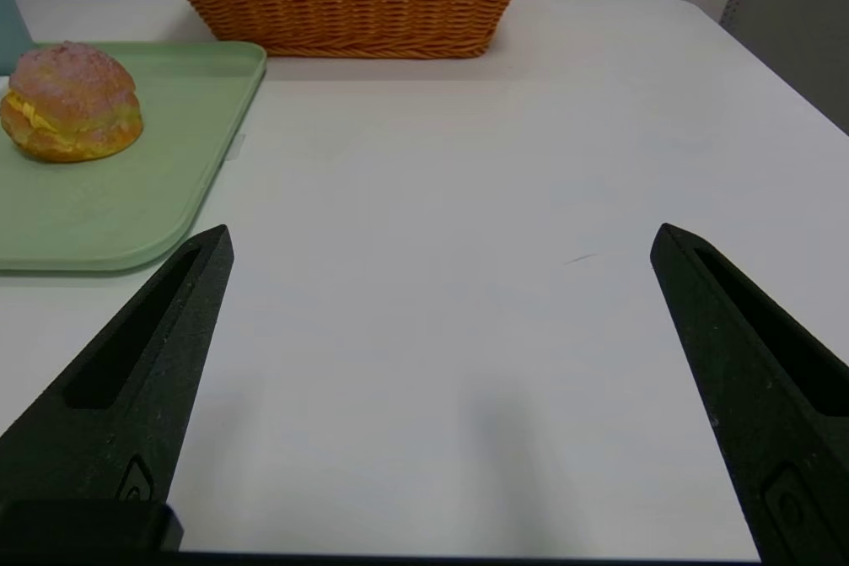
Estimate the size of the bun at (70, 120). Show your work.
Actual size ≈ 6.7 cm
Edges: (60, 43), (76, 162)
Size in pixels = sqrt((76 - 60)^2 + (162 - 43)^2) = 120 px
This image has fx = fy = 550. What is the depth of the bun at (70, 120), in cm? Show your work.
Depth = focal length * actual size / size in pixels = 550 * 6.7 / 120 = 30.7 cm
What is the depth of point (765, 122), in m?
0.368
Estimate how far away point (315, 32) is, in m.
0.434
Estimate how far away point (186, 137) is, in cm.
35.2
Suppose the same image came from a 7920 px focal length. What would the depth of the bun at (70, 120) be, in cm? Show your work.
Depth = focal length * actual size / size in pixels = 7920 * 6.7 / 120 = 442.2 cm
